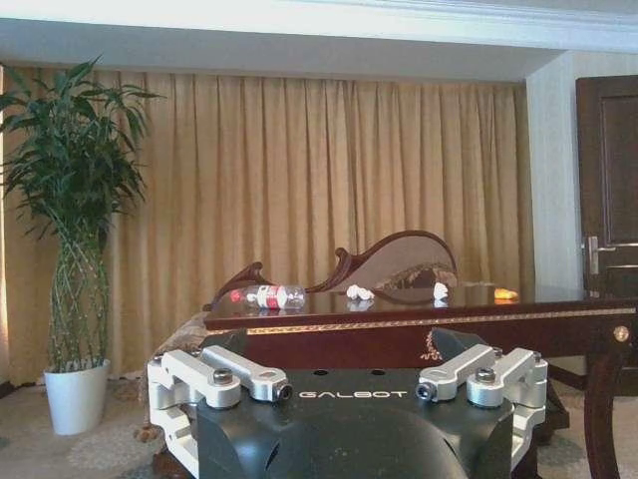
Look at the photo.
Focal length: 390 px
Q: What's the as-the-crow-flies distance from the bottle seen at (263, 295) to the spot at (122, 201) (feet)? Round it. Just the number.
A: 8
Q: Which one's further back, the potted plant seen at (72, 240) or the spot at (122, 201)?
A: spot at (122, 201)
Q: which of the spot at (500, 42) and the bottle seen at (263, 295) does the camera see from farther away
A: spot at (500, 42)
Q: depth from camera for the spot at (518, 92)
Give it in feet. Round it. Just the number.
A: 11
Q: depth from camera for the tabletop seen at (419, 309)
Give it in feet. Round it. Just the number.
A: 3
Q: Distance from camera to the spot at (512, 227) minus distance to the spot at (604, 266): what is it (feet)? Round it. Just the number.
A: 3
Q: Checking: how far is the tabletop seen at (419, 309) from the potted plant seen at (72, 240) (feet)? Round it. Just the number.
A: 7
